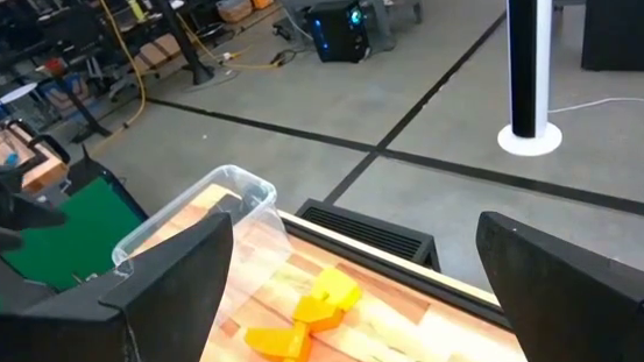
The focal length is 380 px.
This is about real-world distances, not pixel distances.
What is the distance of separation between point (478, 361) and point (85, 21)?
13.615 feet

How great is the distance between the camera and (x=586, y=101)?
79.46 inches

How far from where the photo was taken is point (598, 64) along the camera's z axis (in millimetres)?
2180

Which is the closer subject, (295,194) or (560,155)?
(560,155)

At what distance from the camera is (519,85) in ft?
5.482

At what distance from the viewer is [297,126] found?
2.849 m

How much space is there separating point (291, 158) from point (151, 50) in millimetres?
3407

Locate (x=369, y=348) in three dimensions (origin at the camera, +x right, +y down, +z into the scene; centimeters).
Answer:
(6.6, 23.0, 52.8)

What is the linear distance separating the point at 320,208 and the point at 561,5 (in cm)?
282.0

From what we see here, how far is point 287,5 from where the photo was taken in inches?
150.46

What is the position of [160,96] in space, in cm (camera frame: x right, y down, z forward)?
(-191.5, -100.9, 447.5)

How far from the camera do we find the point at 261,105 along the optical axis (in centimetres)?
333.5

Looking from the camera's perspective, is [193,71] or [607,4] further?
[193,71]

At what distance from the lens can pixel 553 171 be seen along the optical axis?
5.709ft

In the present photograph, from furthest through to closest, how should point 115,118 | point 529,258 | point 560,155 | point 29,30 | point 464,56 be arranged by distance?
point 115,118 > point 29,30 > point 464,56 > point 560,155 > point 529,258

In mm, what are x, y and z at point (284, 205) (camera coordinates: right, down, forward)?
(-212, 138, 2190)

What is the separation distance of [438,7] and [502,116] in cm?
214.0

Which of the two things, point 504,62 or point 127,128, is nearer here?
point 504,62

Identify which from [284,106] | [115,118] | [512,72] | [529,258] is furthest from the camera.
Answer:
[115,118]

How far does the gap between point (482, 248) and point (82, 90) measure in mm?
5070

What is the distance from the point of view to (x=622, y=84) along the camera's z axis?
2035mm

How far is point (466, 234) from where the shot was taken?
1645 mm

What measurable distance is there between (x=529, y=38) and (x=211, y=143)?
7.775ft
